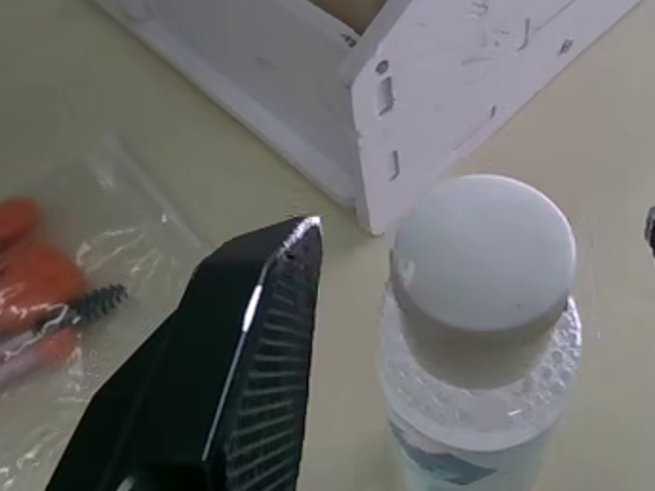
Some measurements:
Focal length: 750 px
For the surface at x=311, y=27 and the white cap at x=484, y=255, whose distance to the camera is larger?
Of the pair the surface at x=311, y=27 and the white cap at x=484, y=255, the one farther out is the surface at x=311, y=27.

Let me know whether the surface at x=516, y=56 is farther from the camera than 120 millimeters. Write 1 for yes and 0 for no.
1

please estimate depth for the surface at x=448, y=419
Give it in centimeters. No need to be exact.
The estimated depth of the surface at x=448, y=419 from the camera is 11 centimeters.

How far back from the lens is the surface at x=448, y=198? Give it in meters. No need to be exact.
The camera is separated from the surface at x=448, y=198 by 0.10 meters.

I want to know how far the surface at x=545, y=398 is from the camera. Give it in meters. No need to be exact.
In this image, the depth of the surface at x=545, y=398 is roughly 0.11 meters.

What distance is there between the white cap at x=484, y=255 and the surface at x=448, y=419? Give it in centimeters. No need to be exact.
The white cap at x=484, y=255 and the surface at x=448, y=419 sit about 3 centimeters from each other.

